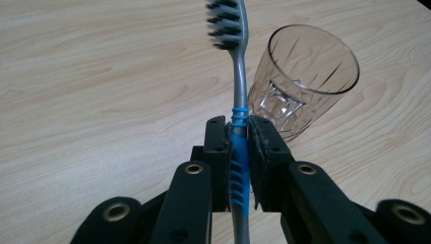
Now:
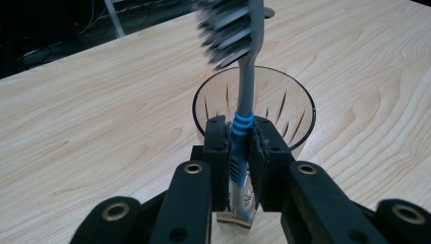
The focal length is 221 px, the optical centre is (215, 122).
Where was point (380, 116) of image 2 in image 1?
[383, 102]
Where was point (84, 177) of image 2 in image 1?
[130, 102]
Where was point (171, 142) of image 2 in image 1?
[209, 88]
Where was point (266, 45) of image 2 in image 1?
[298, 19]
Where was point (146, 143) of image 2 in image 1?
[186, 84]
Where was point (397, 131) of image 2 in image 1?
[393, 117]
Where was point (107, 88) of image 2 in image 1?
[146, 26]
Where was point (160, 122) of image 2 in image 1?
[198, 68]
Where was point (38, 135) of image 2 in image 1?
[81, 56]
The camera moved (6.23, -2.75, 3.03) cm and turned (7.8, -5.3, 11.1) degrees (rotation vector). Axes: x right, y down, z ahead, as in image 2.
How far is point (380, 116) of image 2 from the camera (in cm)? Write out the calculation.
Same point in image 1: (383, 102)
Lens distortion: small
Without the rotation = (383, 102) rotated by (-7.8, 5.3, -11.1) degrees = (410, 96)
Shift in x = 410 - 380 = 30 px
Pixels from centre = 410 - 215 = 195 px
Depth = (focal length * move right - pixels from centre * move ahead) / shift = (221 * 6.23 - 195 * 3.03) / 30 = (1376.83 - 590.85) / 30 = 785.98 / 30 = 26.2 cm
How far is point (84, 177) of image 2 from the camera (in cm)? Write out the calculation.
Same point in image 1: (130, 102)
Lens distortion: small
Without the rotation = (130, 102) rotated by (-7.8, 5.3, -11.1) degrees = (153, 146)
Shift in x = 153 - 84 = 69 px
Pixels from centre = 153 - 215 = -62 px
Depth = (focal length * move right - pixels from centre * move ahead) / shift = (221 * 6.23 - (-62) * 3.03) / 69 = (1376.83 - (-187.86)) / 69 = 1564.69 / 69 = 22.7 cm
